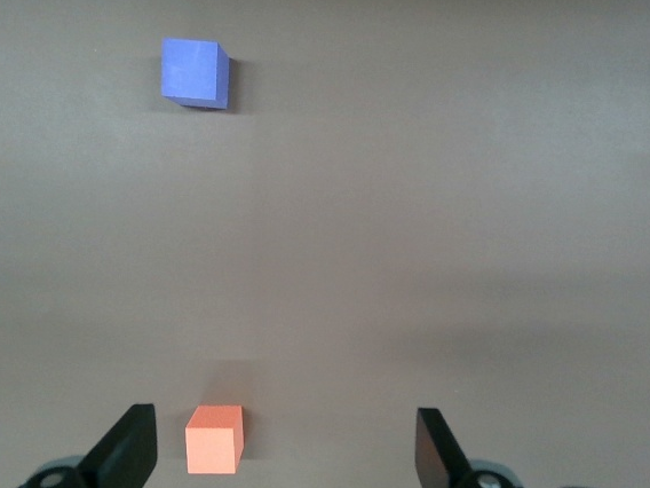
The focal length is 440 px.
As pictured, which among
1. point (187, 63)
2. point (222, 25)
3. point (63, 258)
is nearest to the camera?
point (187, 63)

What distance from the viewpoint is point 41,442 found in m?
0.601

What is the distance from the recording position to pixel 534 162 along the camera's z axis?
55.7cm

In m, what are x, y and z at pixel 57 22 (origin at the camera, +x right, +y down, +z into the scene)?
(-0.319, -0.264, 0.526)

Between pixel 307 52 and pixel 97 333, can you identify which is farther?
pixel 97 333

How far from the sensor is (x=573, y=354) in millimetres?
593

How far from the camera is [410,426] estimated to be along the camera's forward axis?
1.984 feet

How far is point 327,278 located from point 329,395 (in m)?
0.163

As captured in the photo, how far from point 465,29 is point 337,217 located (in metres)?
0.271

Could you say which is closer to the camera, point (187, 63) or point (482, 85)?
point (187, 63)

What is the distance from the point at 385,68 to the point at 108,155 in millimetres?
357

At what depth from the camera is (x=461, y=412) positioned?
60.3cm

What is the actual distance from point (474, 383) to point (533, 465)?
0.510 ft

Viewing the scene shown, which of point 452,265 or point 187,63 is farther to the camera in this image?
point 452,265

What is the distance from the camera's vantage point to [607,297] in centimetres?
58.3

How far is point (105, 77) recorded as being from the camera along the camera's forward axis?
536mm

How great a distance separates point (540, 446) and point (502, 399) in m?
0.092

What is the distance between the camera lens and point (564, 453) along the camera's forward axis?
61.3cm

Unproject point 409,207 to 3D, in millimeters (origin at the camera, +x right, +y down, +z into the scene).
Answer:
(106, -45, 563)

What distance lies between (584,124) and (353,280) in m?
0.346

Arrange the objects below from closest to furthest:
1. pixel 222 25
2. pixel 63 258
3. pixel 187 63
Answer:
1. pixel 187 63
2. pixel 222 25
3. pixel 63 258

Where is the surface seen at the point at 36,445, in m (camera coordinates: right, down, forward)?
(-0.404, 0.281, 0.601)

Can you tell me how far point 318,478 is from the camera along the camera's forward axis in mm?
614
